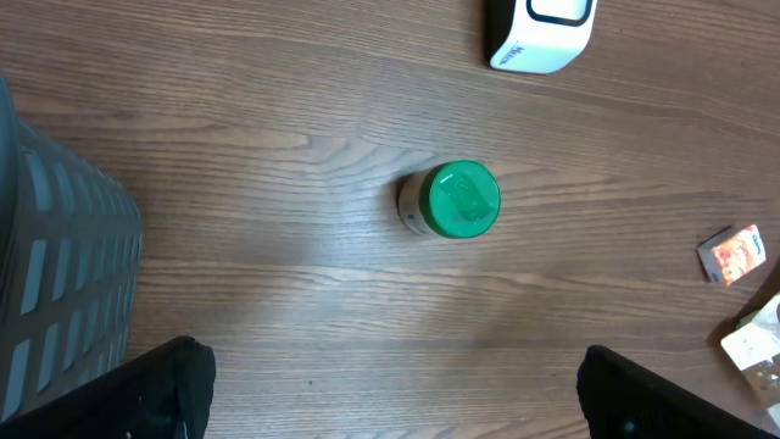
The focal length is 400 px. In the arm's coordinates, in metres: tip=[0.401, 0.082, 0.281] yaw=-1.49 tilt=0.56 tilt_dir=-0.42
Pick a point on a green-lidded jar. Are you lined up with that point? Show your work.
Green-lidded jar: at (451, 194)
Where the gripper would land: (301, 263)
Error right in the image: about 0.112 m
Error up in the image: about 0.061 m
Image right, in the arm's axes = (cos(yaw), sin(yaw)) = (cos(-1.49), sin(-1.49)) = (0.081, -0.997)
Image up, in the arm's axes = (-sin(yaw), cos(yaw)) = (0.997, 0.081)
Move = error right * image right + error up * image up = 0.112 * (0.081, -0.997) + 0.061 * (0.997, 0.081) = (0.070, -0.107) m
Goal = tip + move = (0.401, 0.082) + (0.070, -0.107) = (0.471, -0.025) m
Distance to move = sqrt(0.070^2 + (-0.107)^2) = 0.128 m
Lined up (within 0.02 m)? 0.128 >= 0.02, so no
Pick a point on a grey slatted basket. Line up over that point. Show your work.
Grey slatted basket: at (71, 226)
Where the gripper would land: (301, 263)
Error right in the image: about -0.113 m
Error up in the image: about 0.032 m
Image right, in the arm's axes = (cos(yaw), sin(yaw)) = (cos(-1.49), sin(-1.49)) = (0.081, -0.997)
Image up, in the arm's axes = (-sin(yaw), cos(yaw)) = (0.997, 0.081)
Move = error right * image right + error up * image up = -0.113 * (0.081, -0.997) + 0.032 * (0.997, 0.081) = (0.023, 0.115) m
Goal = tip + move = (0.401, 0.082) + (0.023, 0.115) = (0.424, 0.197) m
Distance to move = sqrt(0.023^2 + 0.115^2) = 0.117 m
Lined up before moving (within 0.02 m)? 0.117 >= 0.02, so no
